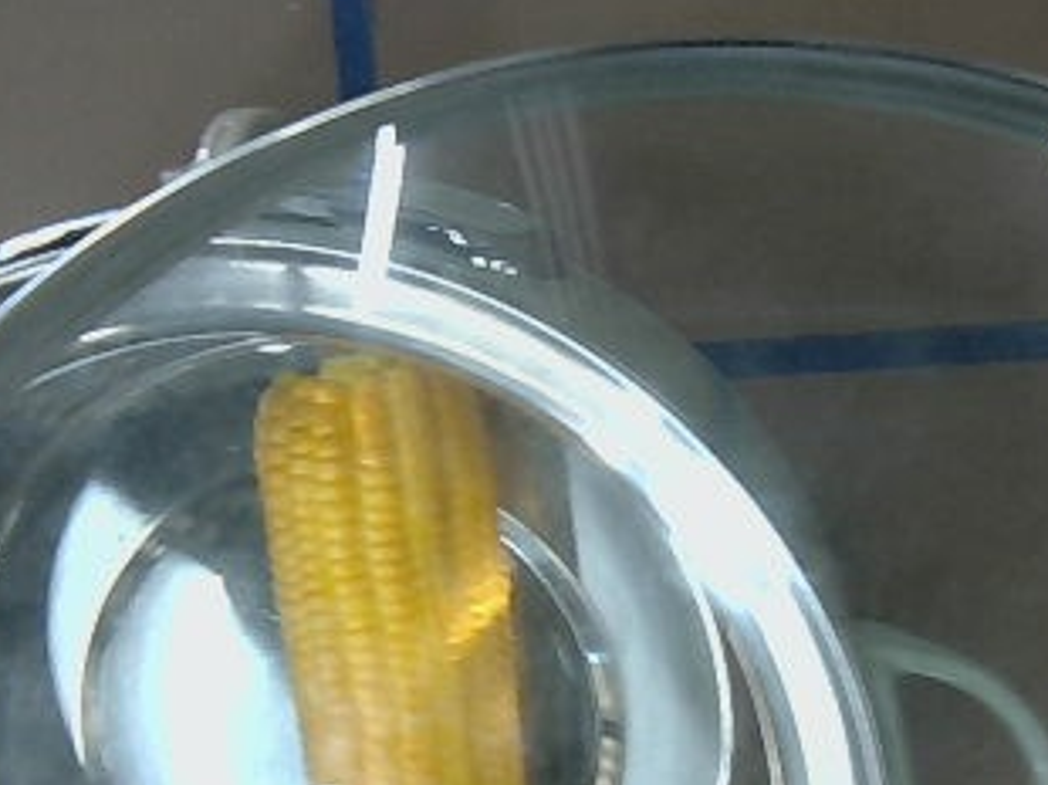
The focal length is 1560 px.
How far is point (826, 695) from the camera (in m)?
0.277
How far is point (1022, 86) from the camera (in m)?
0.176
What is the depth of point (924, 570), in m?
0.414
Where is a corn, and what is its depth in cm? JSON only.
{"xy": [370, 444], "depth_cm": 27.4}
